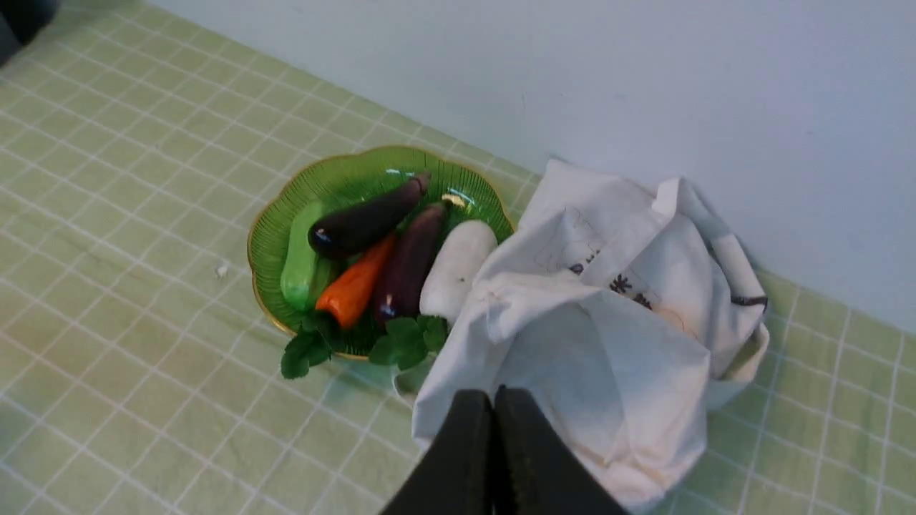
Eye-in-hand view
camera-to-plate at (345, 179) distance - 655mm
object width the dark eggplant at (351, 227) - 35mm
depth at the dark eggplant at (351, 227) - 534mm
